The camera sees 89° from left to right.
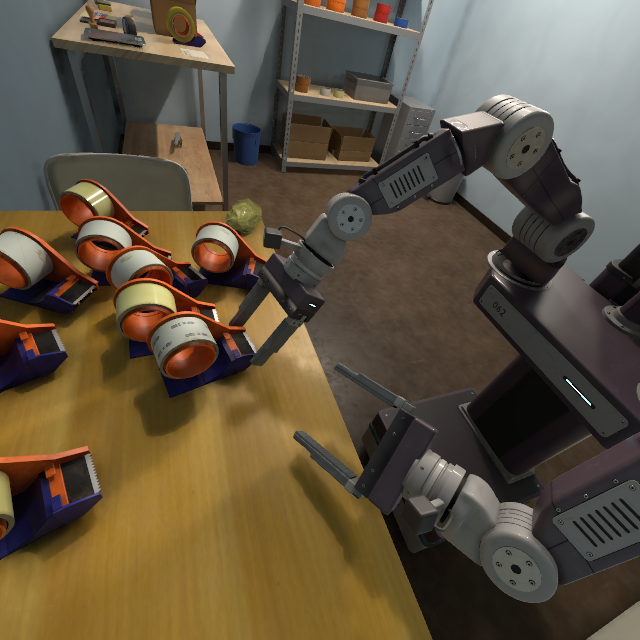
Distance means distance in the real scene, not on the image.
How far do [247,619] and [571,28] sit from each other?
10.944 ft

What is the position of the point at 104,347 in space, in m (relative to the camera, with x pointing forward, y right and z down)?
(0.541, -0.359, 0.046)

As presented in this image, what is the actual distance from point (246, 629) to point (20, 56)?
59.77 inches

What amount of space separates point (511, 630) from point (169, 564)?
3.740 ft

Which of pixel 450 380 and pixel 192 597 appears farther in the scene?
pixel 450 380

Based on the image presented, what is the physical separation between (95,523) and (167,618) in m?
0.133

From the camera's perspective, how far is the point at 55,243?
690 mm

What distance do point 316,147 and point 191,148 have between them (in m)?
1.076

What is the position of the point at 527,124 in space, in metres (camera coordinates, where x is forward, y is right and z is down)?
(0.419, 0.268, -0.252)

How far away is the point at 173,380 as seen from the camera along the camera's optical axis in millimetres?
520

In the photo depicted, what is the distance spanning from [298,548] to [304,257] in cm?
38.1

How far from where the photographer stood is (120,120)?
259.0 centimetres

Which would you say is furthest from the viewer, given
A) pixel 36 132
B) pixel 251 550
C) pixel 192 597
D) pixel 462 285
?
pixel 462 285

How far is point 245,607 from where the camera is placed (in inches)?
13.91

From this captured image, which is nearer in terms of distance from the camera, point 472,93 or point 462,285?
point 462,285

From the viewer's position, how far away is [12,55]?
92.0 cm

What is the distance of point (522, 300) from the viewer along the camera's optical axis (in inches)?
25.64

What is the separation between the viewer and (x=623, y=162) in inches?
77.21

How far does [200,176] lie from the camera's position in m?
2.127

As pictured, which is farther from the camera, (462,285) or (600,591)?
(462,285)

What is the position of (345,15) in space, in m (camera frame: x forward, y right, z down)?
(2.235, 0.175, -2.094)

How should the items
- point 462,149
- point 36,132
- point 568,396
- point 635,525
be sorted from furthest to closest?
point 36,132 > point 568,396 > point 462,149 > point 635,525

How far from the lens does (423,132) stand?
3.066m
